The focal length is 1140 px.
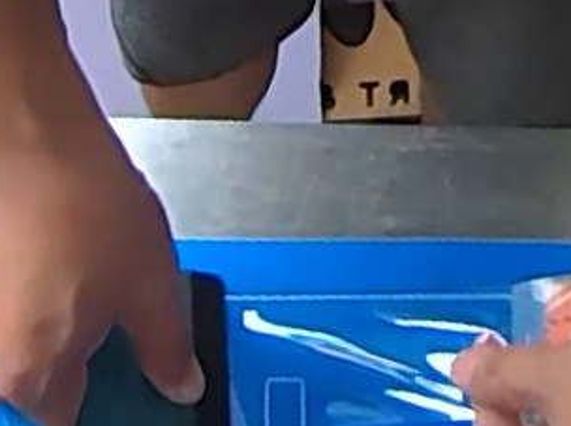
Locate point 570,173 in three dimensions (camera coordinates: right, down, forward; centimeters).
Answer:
(13.0, -1.8, 51.8)

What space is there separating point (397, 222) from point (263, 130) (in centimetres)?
7.3

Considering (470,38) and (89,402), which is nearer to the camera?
(89,402)

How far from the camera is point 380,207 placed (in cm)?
50.1

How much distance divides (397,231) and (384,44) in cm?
82.5

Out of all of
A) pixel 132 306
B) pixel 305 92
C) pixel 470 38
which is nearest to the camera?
pixel 132 306

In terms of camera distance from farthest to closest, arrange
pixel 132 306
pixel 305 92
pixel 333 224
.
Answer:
pixel 305 92 > pixel 333 224 > pixel 132 306

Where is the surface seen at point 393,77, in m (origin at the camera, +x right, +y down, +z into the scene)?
(0.124, -0.155, 1.299)

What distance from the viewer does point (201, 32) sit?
732mm

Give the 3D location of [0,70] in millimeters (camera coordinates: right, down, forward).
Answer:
(-89, -45, 354)

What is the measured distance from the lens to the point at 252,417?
18.62 inches

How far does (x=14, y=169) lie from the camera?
368 millimetres

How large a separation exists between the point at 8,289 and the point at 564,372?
0.185 meters

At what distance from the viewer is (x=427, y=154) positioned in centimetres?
51.3

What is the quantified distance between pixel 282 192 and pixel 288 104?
76.0 cm

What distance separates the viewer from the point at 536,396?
0.361 meters

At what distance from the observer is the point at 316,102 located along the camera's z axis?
127.3cm

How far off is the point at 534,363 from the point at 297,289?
0.150 meters

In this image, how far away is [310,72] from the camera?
1260 millimetres

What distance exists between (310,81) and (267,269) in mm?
783

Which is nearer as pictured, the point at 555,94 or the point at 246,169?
the point at 246,169

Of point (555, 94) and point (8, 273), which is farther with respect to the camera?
point (555, 94)

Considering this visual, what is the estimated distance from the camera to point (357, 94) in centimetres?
129.5
